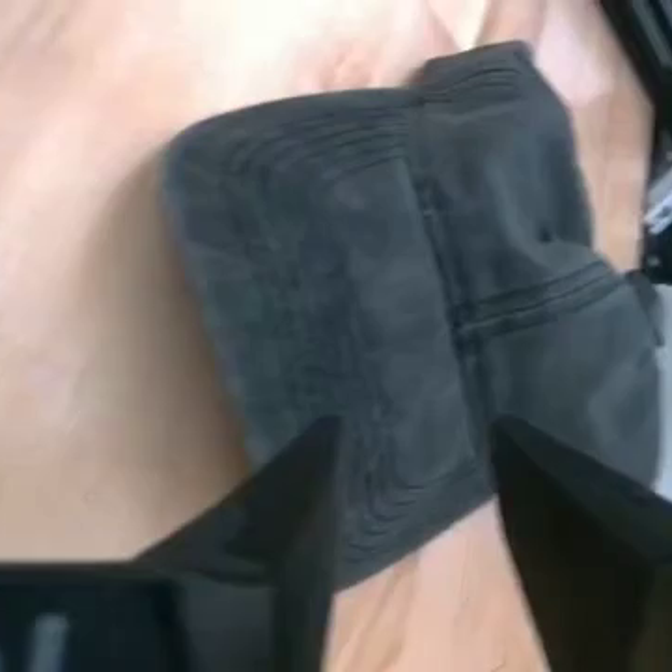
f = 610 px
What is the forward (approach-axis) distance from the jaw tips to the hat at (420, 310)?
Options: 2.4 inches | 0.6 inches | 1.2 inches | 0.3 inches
2.4 inches
